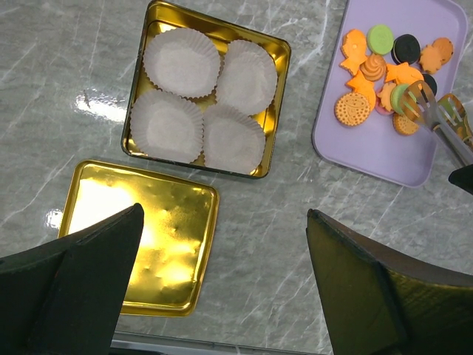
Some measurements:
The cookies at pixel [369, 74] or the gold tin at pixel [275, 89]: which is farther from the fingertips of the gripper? cookies
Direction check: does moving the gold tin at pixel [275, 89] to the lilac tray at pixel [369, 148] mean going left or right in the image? right
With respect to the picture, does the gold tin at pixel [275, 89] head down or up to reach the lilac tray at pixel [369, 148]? down
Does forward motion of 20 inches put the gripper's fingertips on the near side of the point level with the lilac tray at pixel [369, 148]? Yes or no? no
